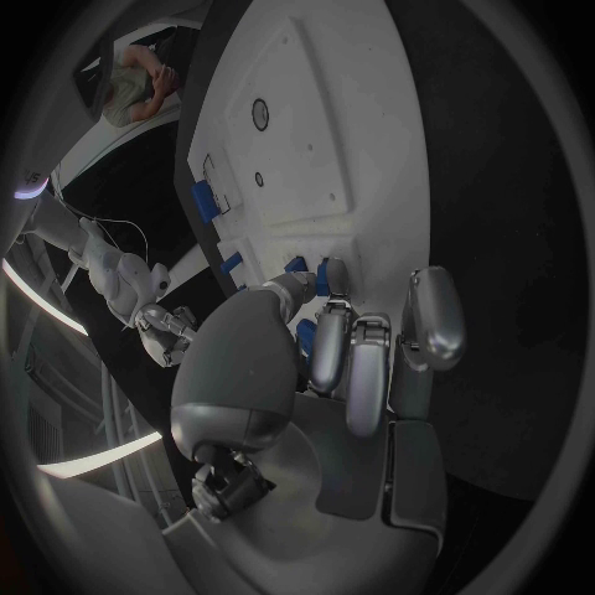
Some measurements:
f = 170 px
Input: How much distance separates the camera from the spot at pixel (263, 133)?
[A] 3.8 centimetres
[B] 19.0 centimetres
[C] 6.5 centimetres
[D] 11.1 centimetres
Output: [D] 11.1 centimetres
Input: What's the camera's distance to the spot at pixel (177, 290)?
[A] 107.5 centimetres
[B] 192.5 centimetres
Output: [A] 107.5 centimetres
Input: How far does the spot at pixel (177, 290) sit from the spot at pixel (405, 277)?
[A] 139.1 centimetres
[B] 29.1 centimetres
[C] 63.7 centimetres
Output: [A] 139.1 centimetres
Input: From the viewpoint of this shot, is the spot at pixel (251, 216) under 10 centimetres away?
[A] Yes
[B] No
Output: [B] No
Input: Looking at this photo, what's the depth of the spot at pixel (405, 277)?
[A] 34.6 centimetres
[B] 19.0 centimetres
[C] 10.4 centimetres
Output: [C] 10.4 centimetres
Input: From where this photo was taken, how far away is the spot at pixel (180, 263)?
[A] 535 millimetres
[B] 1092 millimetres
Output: [B] 1092 millimetres
